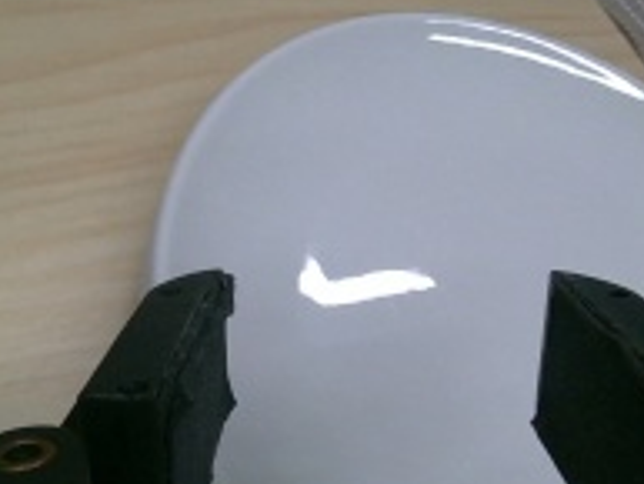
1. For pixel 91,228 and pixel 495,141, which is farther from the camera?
Pixel 495,141
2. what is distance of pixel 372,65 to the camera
202 mm
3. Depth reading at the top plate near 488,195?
211 mm
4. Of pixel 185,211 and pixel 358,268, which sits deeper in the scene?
Pixel 358,268
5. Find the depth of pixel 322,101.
190 mm
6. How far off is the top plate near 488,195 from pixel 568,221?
27 mm
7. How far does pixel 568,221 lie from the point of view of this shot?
217 mm
